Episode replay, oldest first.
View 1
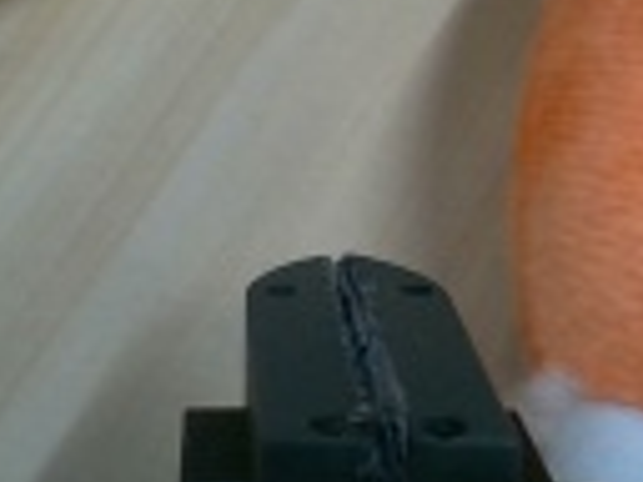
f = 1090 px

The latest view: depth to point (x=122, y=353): 0.128 meters
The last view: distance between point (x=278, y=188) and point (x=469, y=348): 0.057 meters
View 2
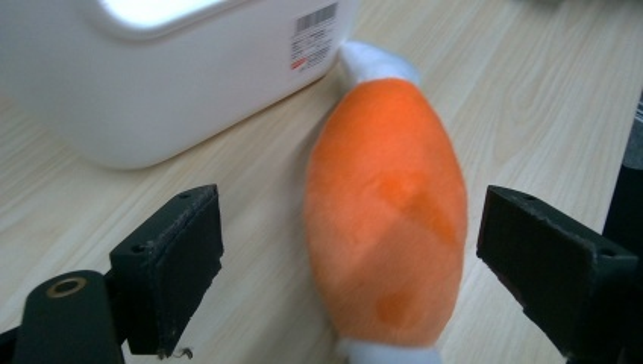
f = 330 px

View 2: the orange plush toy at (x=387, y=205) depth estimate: 0.131 meters
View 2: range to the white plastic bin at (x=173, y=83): 0.131 meters
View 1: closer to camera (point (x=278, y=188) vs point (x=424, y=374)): point (x=424, y=374)
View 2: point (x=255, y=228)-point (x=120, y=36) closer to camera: point (x=120, y=36)
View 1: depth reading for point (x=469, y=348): 0.089 meters
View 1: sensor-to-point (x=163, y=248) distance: 0.135 meters
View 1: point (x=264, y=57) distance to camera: 0.149 meters
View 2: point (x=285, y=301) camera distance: 0.159 meters
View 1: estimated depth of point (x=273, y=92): 0.147 meters
